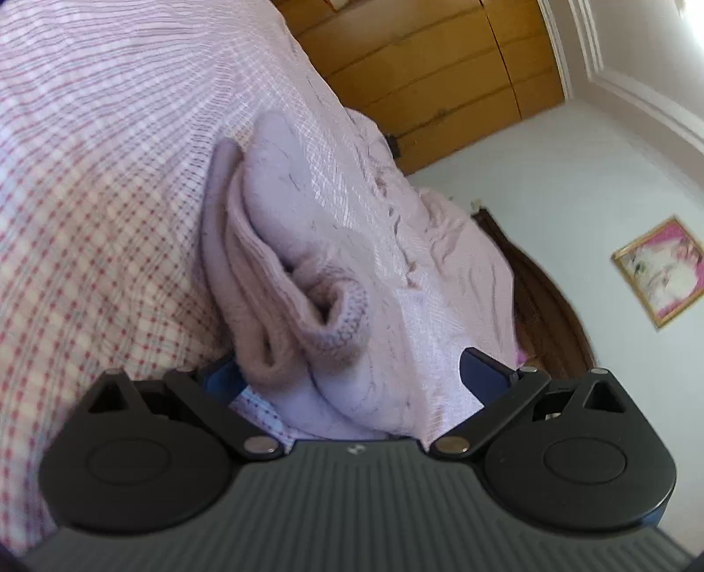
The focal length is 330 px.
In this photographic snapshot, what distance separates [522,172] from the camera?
2.45 m

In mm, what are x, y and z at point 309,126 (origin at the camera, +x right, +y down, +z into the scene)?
(-83, -268, 523)

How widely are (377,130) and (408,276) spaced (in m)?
0.90

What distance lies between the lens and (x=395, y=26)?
211.1cm

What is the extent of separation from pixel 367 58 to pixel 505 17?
1.42 meters

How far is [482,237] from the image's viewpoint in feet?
5.20

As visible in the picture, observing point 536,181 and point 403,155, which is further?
point 403,155

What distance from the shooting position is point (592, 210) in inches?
74.15

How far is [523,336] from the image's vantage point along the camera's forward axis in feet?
5.39

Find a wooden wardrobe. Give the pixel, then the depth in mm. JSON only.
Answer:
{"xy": [440, 66], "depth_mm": 2397}

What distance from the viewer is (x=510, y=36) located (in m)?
2.18

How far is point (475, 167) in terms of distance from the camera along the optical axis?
275.9 cm

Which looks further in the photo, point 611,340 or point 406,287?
point 611,340

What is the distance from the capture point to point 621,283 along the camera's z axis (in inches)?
59.75

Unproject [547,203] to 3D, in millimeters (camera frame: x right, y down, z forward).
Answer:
(1442, -583, 2143)

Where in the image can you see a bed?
[88, 198]

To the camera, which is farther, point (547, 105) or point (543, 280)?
point (547, 105)

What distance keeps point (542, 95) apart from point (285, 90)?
3372 millimetres

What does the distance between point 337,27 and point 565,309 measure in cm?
263.7
